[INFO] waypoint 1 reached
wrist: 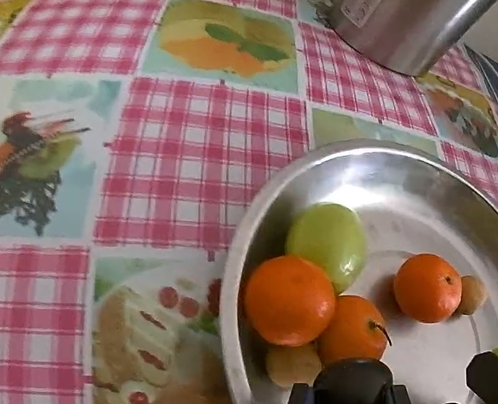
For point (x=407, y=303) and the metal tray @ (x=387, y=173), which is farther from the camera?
metal tray @ (x=387, y=173)
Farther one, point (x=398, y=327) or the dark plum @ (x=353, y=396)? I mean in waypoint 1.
point (x=398, y=327)
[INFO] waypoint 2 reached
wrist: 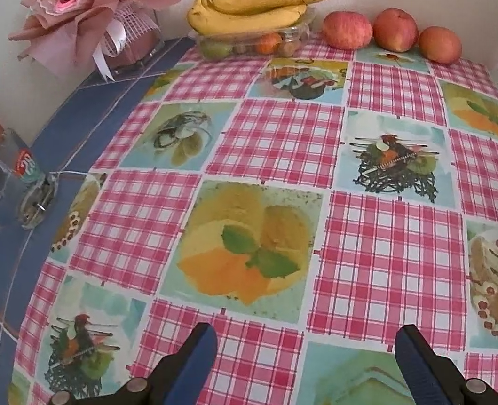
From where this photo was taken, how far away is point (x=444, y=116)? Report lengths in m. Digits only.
0.279
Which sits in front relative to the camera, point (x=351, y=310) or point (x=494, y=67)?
point (x=351, y=310)
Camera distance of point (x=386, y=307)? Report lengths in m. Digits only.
0.176
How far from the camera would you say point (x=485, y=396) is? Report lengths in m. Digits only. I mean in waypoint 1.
0.112
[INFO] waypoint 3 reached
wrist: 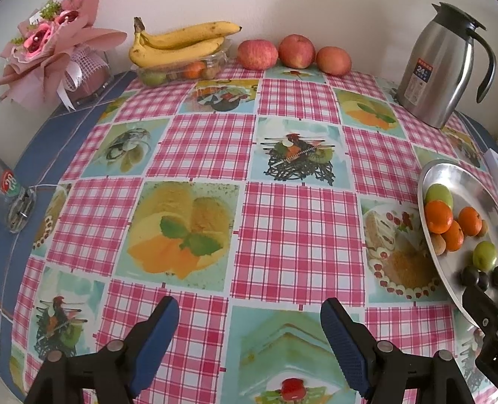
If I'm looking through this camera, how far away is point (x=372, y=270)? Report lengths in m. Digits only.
0.189
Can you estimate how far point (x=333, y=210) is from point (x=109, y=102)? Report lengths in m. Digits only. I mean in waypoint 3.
0.465
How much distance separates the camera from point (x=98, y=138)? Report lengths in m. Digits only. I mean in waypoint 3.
0.315
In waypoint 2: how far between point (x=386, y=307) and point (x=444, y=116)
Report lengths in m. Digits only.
0.251
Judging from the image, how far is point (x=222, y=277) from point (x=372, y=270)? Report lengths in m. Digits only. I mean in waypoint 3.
0.142
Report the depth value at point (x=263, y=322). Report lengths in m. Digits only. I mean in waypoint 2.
0.189
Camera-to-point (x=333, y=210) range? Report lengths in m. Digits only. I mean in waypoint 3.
0.226
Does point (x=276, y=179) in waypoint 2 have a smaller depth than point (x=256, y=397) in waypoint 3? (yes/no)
no
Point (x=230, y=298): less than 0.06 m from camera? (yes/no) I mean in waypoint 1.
no
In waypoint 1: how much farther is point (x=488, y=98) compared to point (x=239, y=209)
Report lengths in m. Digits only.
0.174
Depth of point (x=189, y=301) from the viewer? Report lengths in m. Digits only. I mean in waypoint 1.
0.170
